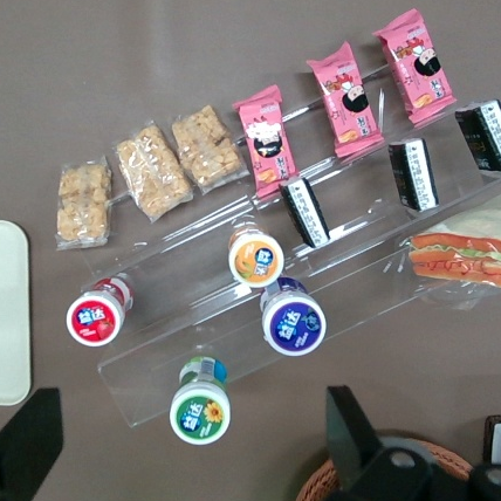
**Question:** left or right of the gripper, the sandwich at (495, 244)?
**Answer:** right

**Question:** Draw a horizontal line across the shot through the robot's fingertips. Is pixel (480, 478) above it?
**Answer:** no

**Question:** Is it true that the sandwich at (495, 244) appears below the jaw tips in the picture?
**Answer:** no

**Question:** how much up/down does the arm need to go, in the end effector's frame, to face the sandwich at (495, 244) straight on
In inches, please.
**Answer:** 0.7 up

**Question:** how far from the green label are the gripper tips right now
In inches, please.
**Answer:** 10.9

